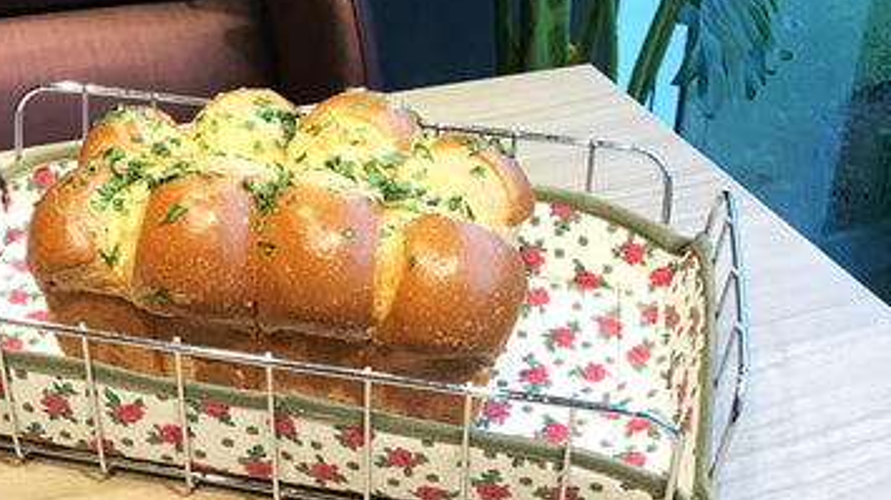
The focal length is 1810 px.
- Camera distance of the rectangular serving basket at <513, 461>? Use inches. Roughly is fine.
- Close to 27 inches.
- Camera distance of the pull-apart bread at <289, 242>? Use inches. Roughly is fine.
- Close to 29 inches.
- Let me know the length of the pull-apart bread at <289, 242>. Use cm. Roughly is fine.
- Best guess, 20 centimeters.
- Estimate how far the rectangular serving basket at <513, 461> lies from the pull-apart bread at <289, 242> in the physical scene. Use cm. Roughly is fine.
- It comes to 12 centimeters.
